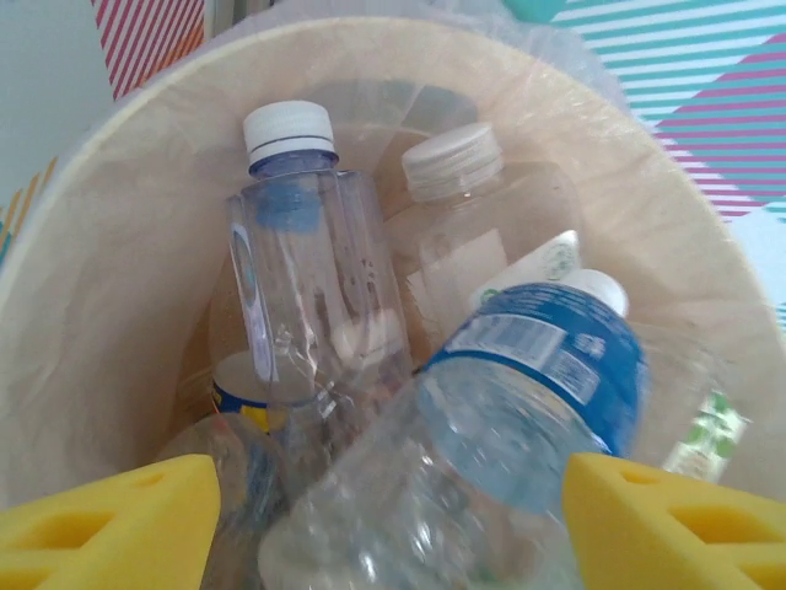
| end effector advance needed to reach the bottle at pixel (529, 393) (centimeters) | 3.7 |
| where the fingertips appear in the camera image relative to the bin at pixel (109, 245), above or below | below |
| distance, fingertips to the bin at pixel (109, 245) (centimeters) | 10.5 |
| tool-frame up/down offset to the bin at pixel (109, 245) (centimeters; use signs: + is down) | -2.5 |
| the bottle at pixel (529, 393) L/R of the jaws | right |
